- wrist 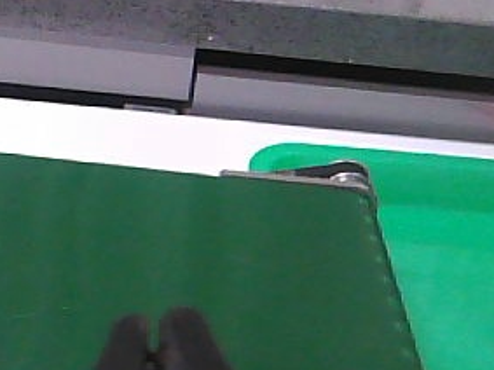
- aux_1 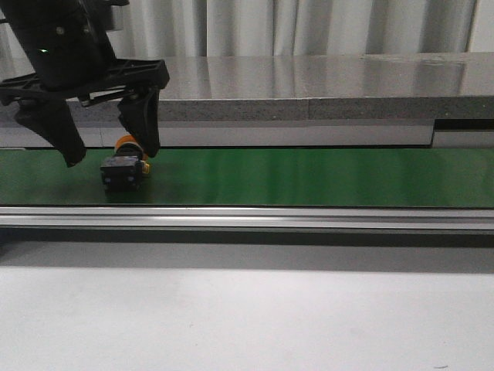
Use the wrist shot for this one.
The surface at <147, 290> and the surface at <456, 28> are 34.0 cm apart.
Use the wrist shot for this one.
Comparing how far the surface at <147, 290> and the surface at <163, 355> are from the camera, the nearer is the surface at <163, 355>.
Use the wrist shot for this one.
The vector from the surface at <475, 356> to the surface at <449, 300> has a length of 4.4 cm.
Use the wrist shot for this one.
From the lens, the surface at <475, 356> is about 45.8 cm away.
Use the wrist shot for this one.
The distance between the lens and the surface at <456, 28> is 60.1 cm.
